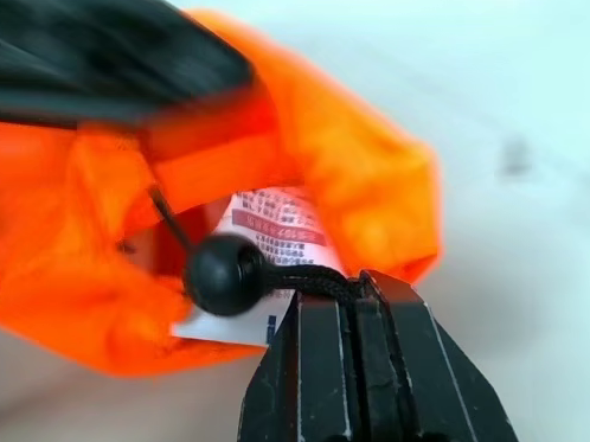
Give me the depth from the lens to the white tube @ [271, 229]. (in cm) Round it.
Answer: 11 centimeters.
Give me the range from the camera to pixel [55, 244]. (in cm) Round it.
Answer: 11 centimeters.
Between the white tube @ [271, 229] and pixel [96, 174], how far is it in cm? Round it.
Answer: 4 centimeters.
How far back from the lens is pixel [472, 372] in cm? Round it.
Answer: 6 centimeters.
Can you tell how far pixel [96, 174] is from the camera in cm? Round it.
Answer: 10 centimeters.
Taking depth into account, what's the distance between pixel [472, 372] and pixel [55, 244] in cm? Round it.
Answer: 9 centimeters.
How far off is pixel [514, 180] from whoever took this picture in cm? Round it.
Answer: 20 centimeters.
